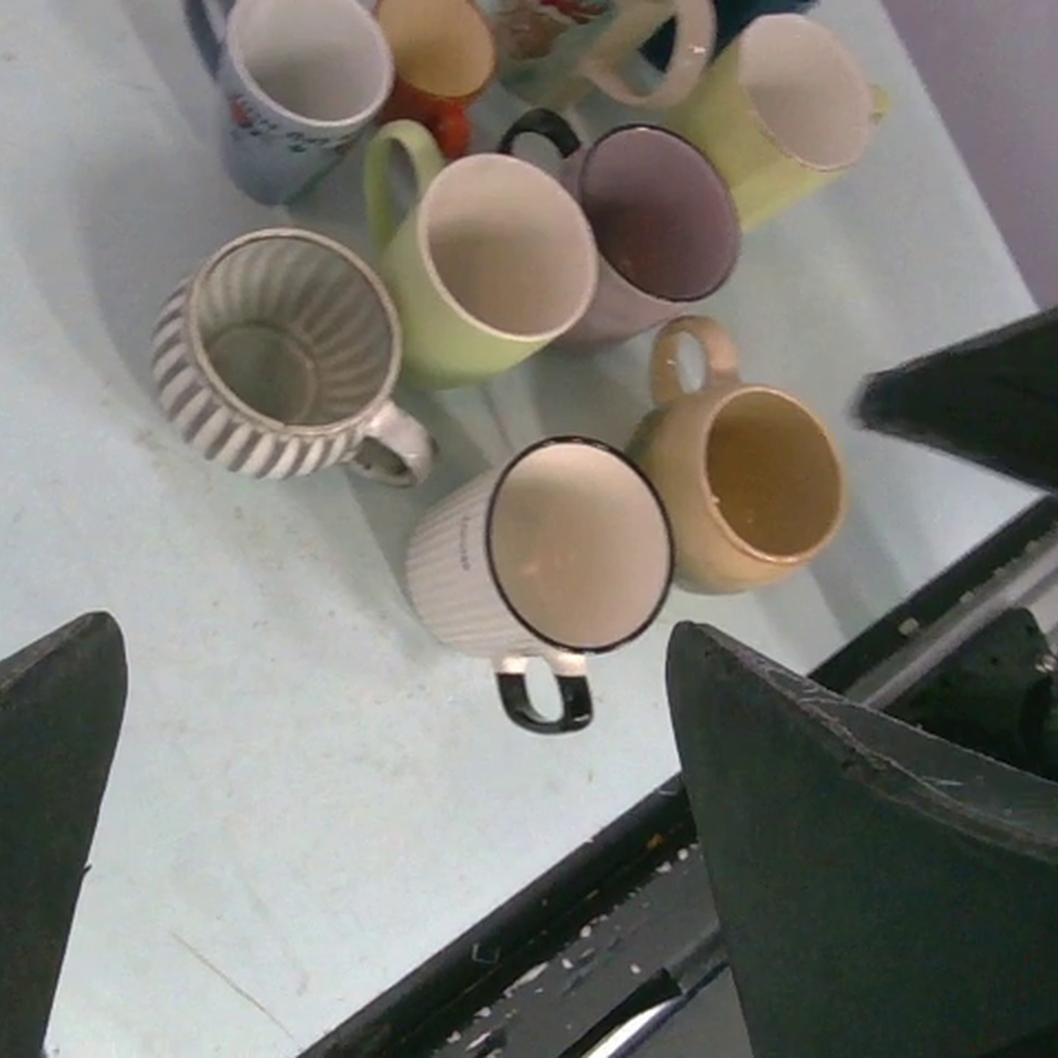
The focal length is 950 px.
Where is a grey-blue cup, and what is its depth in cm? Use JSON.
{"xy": [300, 65], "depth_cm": 41.2}
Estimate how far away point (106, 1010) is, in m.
0.377
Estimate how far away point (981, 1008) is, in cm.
6.9
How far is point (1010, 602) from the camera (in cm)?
59.5
